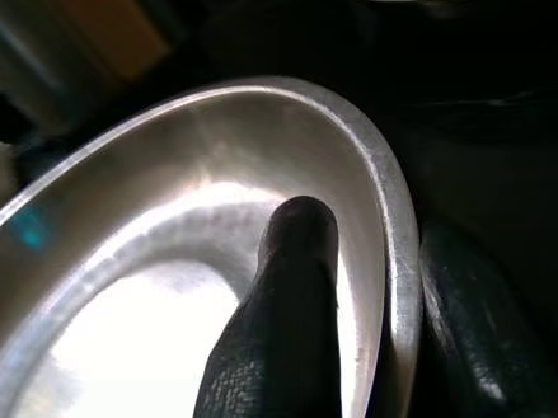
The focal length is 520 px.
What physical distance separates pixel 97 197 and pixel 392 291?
6.22 inches

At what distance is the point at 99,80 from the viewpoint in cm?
30.0

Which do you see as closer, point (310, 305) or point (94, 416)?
point (310, 305)

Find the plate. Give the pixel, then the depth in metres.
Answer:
[142, 330], 0.170 metres

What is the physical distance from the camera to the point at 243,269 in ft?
0.51

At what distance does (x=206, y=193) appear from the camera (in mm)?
189

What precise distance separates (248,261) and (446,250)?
3.35 inches

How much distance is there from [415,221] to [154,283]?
111 mm

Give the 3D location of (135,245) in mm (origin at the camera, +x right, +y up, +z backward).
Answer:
(-56, -14, -200)

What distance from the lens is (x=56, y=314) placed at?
0.669ft

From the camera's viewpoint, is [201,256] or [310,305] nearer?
[310,305]

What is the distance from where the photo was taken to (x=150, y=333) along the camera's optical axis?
0.17 metres

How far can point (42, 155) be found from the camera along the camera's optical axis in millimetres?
304

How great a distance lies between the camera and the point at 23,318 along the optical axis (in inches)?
8.15

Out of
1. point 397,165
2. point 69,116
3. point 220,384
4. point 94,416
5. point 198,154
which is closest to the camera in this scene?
point 220,384

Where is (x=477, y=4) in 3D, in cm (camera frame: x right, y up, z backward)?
(6.0, 6.2, -14.9)

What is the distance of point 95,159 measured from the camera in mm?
212

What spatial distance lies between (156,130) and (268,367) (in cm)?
15.2
